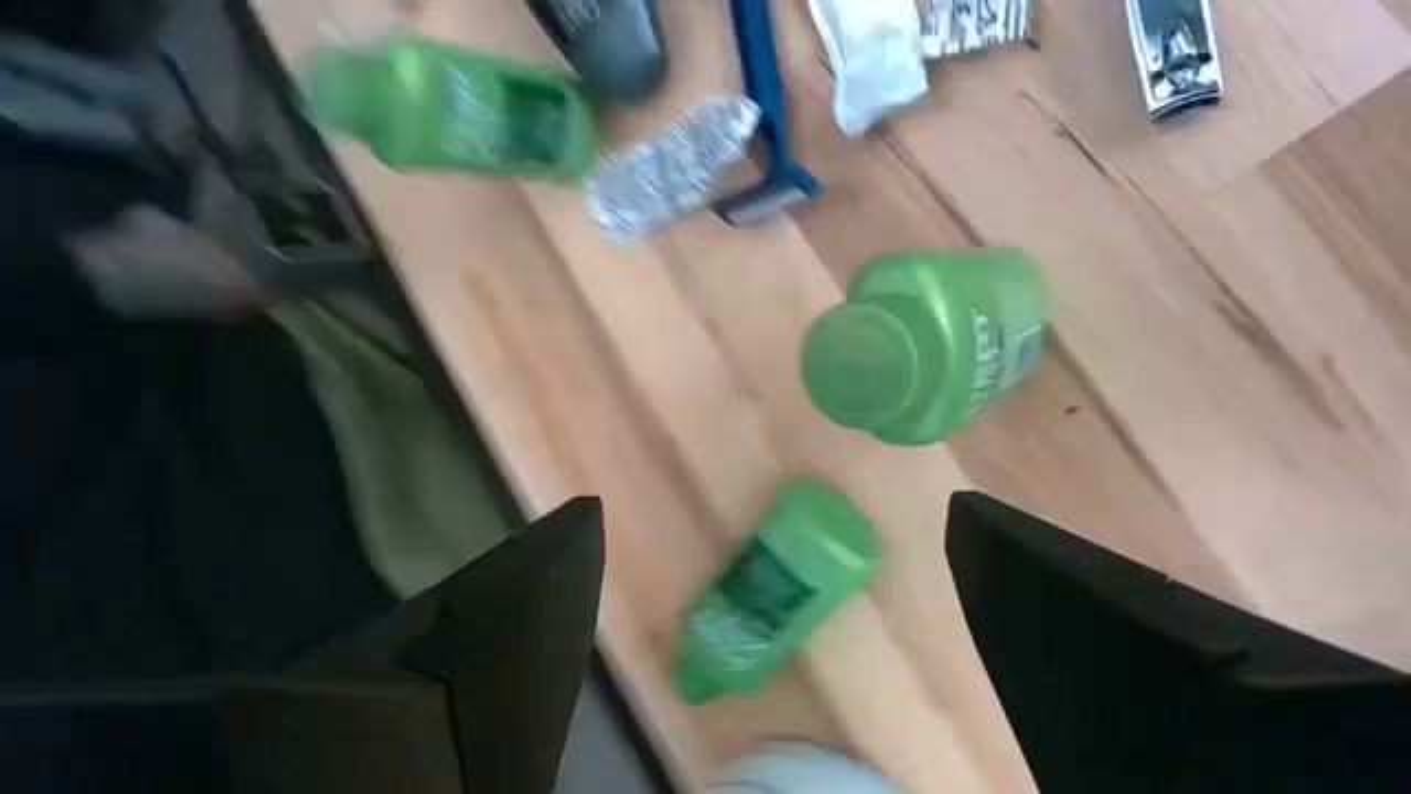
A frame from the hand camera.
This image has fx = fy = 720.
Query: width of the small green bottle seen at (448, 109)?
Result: 0.035 m
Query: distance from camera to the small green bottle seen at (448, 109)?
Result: 0.208 m
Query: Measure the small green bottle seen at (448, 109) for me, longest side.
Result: 0.091 m
